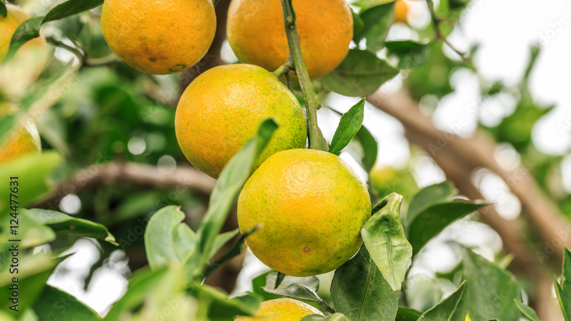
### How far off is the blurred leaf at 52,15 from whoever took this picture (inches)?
Roughly 18.2in

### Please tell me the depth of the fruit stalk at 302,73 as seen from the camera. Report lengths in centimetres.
Roughly 42.1cm

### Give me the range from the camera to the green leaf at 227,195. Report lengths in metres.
Roughly 0.310m

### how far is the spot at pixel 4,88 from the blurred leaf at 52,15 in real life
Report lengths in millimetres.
Roughly 195mm

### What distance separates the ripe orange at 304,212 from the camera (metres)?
Roughly 0.361m

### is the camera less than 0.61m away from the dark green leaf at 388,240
Yes

